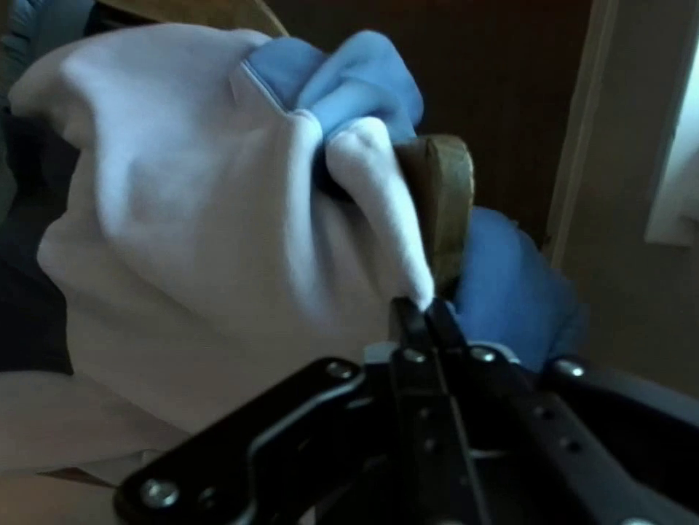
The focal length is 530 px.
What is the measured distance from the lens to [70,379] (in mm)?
520

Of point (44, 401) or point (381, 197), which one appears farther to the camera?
point (44, 401)

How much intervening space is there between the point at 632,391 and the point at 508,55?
102.4cm

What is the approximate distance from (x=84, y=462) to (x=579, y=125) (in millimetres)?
947

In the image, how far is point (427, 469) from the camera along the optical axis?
82 mm

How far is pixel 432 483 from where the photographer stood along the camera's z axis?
78 millimetres

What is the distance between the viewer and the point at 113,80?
1.386 ft

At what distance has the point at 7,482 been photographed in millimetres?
1336

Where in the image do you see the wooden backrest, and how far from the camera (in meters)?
[449, 200], 0.205 meters

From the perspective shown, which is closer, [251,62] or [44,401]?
[251,62]

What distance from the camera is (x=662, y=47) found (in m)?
0.748

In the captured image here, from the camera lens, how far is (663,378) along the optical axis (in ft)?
2.099

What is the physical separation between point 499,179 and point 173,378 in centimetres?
86.7

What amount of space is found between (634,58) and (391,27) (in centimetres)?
42.5

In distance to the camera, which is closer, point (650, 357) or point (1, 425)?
point (1, 425)

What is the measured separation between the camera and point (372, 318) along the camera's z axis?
0.679ft

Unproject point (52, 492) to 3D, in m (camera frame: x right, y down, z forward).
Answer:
(-0.756, 0.584, 1.322)

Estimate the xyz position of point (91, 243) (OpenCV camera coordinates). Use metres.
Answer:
(-0.209, -0.016, 0.423)
